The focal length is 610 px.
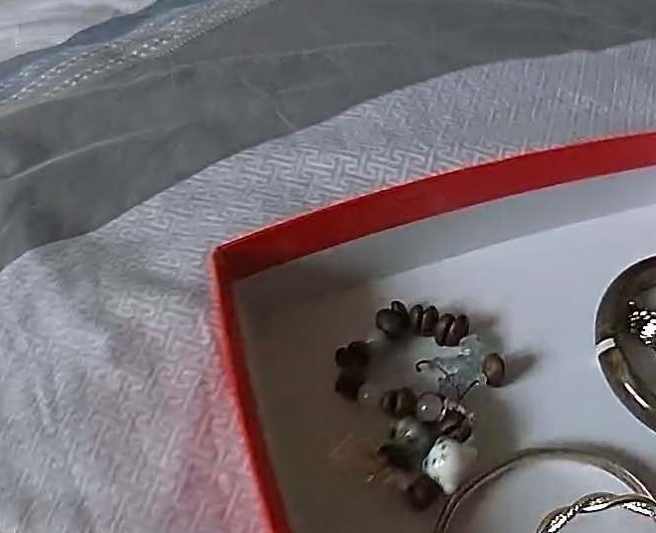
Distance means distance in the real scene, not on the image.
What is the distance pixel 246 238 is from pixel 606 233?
5.10 inches

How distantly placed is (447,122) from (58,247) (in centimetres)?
17.4

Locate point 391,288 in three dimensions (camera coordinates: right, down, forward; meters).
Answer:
(0.021, 0.008, 0.207)

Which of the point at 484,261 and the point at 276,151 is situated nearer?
the point at 484,261

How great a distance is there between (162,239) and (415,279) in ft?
0.34

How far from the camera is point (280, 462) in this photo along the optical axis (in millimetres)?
169

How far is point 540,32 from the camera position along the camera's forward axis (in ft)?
1.03

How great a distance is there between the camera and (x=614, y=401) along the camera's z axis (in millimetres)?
170

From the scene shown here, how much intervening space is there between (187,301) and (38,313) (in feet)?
0.22

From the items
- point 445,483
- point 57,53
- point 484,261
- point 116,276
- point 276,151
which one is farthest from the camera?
point 57,53

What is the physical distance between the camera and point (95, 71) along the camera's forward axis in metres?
0.36

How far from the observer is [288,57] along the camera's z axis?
0.32 meters

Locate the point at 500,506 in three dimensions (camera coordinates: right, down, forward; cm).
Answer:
(4.6, 6.6, 15.4)

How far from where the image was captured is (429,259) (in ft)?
0.69

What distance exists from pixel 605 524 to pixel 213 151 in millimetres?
220

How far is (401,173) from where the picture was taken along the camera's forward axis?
0.24 metres

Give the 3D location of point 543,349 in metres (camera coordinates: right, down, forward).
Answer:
(0.068, 0.026, 0.185)

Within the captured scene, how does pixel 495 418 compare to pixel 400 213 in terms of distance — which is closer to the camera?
pixel 495 418

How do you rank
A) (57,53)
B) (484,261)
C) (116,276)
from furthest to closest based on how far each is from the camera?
1. (57,53)
2. (116,276)
3. (484,261)

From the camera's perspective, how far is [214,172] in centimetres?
26.3

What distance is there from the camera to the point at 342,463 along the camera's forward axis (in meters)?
0.17

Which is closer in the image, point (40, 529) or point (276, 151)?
point (40, 529)

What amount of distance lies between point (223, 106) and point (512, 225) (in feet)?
0.53
